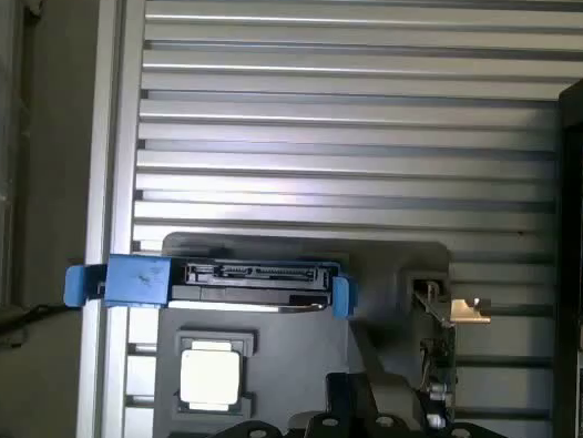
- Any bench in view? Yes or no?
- yes
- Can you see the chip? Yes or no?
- yes
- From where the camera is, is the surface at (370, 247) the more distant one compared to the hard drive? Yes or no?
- yes
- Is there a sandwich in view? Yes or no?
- no
